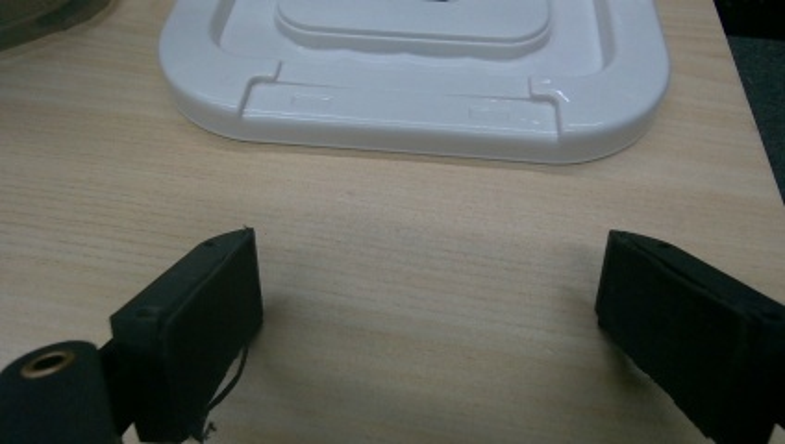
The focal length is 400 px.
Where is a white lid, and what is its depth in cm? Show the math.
Location: (491, 78)
Edge pixels: (169, 81), (667, 81)
Size in pixels = 667 - 169 = 498 px
True size: about 15.5 cm
Distance from the camera = focal length * true size / size in pixels = 400 * 15.5 / 498 = 12.4 cm
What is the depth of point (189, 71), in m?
0.13
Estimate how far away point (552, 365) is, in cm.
9.7
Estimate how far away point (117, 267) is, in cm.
11.1
